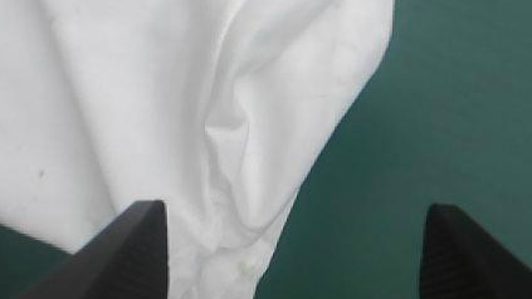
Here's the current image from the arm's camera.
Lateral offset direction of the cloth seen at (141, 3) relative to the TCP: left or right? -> left
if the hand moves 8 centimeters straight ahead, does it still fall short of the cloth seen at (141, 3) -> yep
